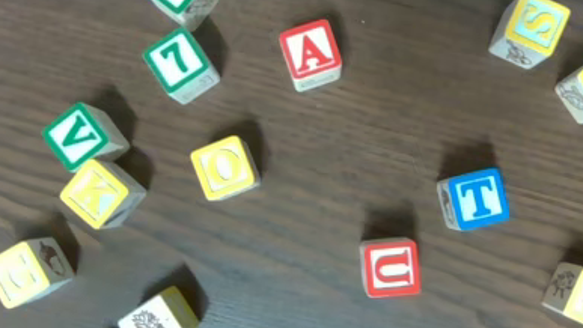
Question: If you measured straight from the spot at x=115, y=258 to the spot at x=243, y=24 with a ruler, what would you get? I need it in centimetres.
Answer: 16.9

Question: What distance separates the spot at x=204, y=312 from the camera? I need it in centimetres.
Answer: 30.7

Question: How far off is the spot at x=436, y=39 from whoever took this picture? I need it in centimetres.
Answer: 31.1

Question: the camera and the spot at x=243, y=24 more than 20 centimeters apart?
Answer: yep

Question: What's the distance to the spot at x=297, y=283 from the camera position? I need it in centimetres.
Answer: 30.4

Question: Estimate the true distance between the spot at x=297, y=283 and the spot at x=320, y=113. I need it in centimetres.
Answer: 10.8

